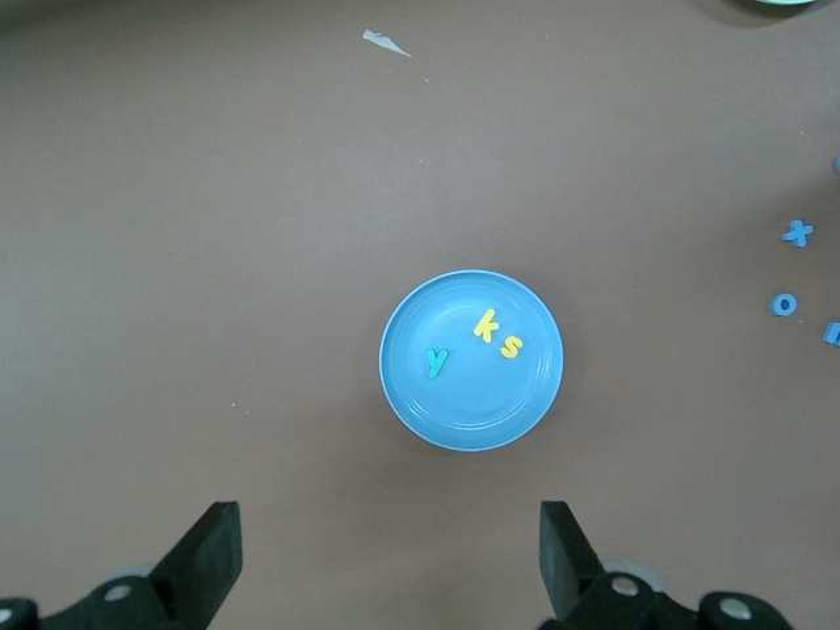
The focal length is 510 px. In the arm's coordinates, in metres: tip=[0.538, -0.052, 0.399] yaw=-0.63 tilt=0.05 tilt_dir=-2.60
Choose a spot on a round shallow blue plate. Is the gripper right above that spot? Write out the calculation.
Round shallow blue plate: pixel (470, 374)
Spot straight below the gripper: (421, 330)
Offset right in the image ≈ 0.053 m
Offset up in the image ≈ -0.051 m
Image right, in the arm's axes = (cos(yaw), sin(yaw)) = (cos(-0.63), sin(-0.63)) = (0.808, -0.589)
Image up, in the arm's axes = (-sin(yaw), cos(yaw)) = (0.589, 0.808)
Move = offset right × image right + offset up × image up = 0.053 × (0.808, -0.589) + (-0.051) × (0.589, 0.808) = (0.013, -0.072) m
Target = tip + move = (0.538, -0.052) + (0.013, -0.072) = (0.551, -0.124) m
Distance to move = √(0.013² + (-0.072)²) = 0.073 m
Lined up (within 0.02 m)? 0.073 ≥ 0.02, so no
